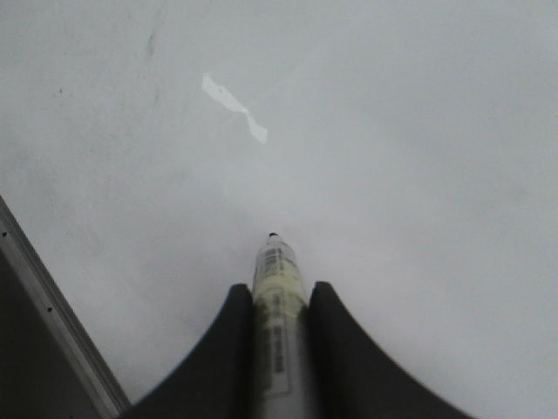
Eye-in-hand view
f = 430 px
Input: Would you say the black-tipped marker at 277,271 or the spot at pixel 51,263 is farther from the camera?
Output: spot at pixel 51,263
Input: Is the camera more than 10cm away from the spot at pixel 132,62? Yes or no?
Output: yes
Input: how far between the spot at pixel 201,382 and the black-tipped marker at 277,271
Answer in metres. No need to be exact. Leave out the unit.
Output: 0.04
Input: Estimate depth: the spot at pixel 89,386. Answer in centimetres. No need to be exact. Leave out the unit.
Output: 24
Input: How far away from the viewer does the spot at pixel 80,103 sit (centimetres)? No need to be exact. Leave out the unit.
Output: 26
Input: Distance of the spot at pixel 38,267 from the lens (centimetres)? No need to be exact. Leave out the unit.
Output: 26
